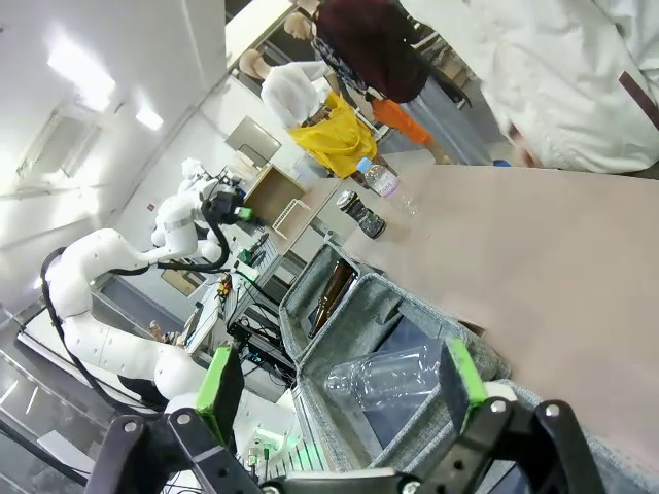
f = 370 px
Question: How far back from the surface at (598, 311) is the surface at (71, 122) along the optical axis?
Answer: 191.2 cm

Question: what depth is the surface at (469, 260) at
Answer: 57.5 cm

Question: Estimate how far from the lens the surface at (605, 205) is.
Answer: 39.1 cm

